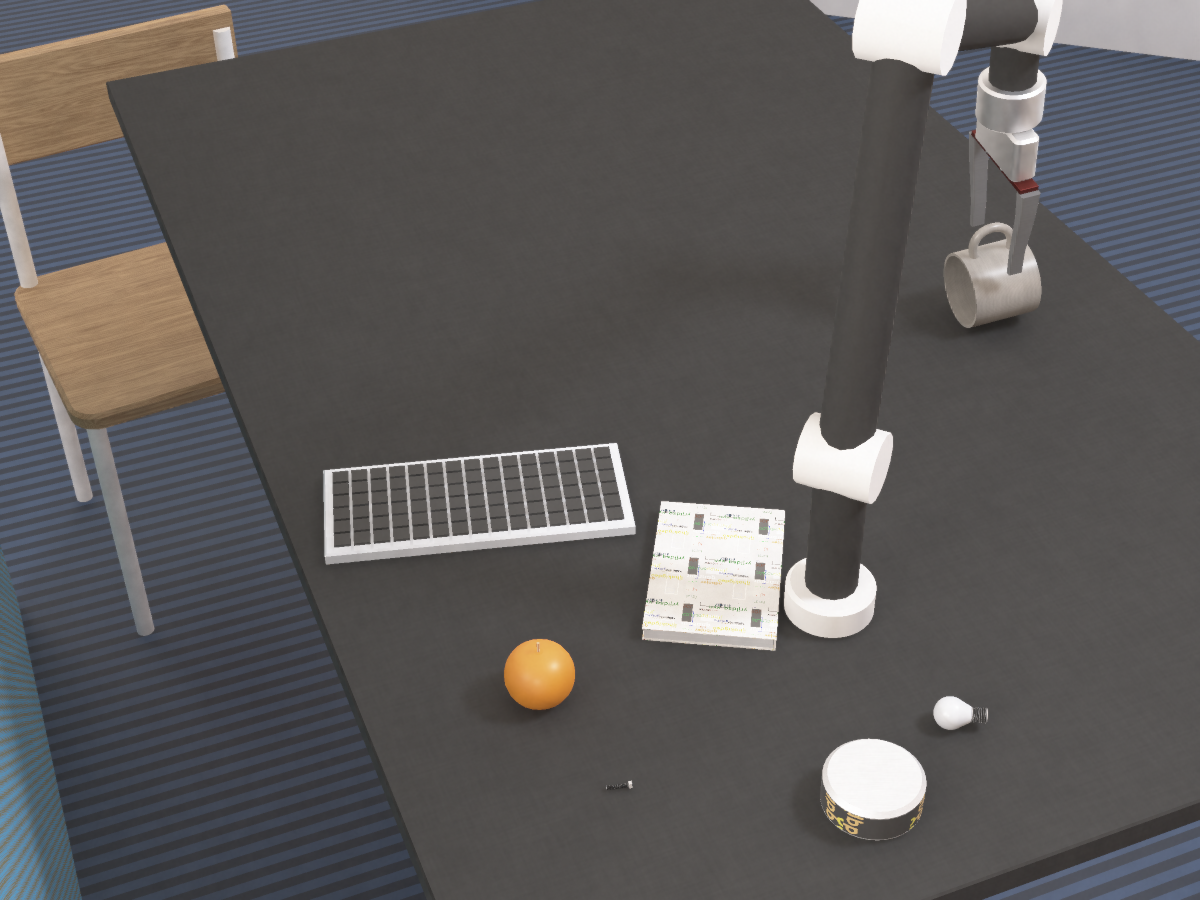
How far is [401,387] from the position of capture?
76.00 inches

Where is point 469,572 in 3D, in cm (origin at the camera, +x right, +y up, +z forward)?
(-12.5, -11.7, 170.2)

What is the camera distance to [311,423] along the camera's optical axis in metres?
1.88

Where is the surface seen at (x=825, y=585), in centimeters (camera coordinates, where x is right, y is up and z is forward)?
(20.4, -12.2, 160.8)

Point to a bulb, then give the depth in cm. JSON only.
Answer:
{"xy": [957, 713], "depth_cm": 152.3}

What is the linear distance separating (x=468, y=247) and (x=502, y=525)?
527 millimetres

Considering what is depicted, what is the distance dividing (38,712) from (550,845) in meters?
1.48

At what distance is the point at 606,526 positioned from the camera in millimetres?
1730

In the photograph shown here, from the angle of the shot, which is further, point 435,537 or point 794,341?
point 794,341

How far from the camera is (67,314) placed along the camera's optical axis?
111.35 inches

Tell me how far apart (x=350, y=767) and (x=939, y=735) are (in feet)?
4.46

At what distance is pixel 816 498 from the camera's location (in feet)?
5.11

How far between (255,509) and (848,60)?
133.3cm

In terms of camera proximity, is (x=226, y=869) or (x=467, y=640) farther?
(x=226, y=869)

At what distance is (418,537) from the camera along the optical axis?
1.72 metres

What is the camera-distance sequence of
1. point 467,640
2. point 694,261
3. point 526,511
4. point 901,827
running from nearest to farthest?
point 901,827 < point 467,640 < point 526,511 < point 694,261

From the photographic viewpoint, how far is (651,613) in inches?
64.40

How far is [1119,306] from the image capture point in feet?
6.67

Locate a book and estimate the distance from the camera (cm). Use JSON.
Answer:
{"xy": [715, 576], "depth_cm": 167.3}
